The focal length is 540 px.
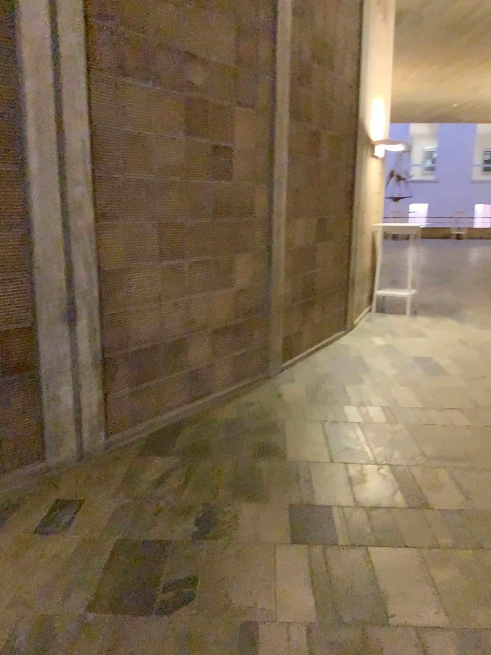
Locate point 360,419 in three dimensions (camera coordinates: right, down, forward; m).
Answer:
(0.79, 0.67, 3.70)

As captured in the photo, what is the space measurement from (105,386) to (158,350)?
45 cm

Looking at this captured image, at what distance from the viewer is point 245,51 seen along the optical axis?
3828 mm

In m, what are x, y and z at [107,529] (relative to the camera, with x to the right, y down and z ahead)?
(-0.61, 0.93, 2.43)

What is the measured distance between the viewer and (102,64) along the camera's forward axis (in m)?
2.84

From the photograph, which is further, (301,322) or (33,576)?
(301,322)

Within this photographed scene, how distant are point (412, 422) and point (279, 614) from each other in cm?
202

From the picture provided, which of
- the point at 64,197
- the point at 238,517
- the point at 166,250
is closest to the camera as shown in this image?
the point at 238,517

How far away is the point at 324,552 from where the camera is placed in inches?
89.8

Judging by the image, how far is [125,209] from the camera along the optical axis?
3.10 metres

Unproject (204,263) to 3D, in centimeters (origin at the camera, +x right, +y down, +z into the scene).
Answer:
(-27, -39, 374)

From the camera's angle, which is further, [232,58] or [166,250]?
[232,58]

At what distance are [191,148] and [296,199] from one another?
1.42 meters

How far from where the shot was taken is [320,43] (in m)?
4.67

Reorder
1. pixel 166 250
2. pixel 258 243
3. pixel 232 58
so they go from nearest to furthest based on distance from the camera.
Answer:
1. pixel 166 250
2. pixel 232 58
3. pixel 258 243

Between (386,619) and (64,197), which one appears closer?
(386,619)

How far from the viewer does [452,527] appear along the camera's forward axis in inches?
96.5

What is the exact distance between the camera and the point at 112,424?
3240 millimetres

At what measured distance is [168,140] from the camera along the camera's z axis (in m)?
3.30

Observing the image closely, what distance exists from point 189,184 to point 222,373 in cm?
141

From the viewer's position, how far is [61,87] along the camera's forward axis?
2670 mm

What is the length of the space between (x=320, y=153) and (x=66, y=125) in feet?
8.79

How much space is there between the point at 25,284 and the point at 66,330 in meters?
0.33
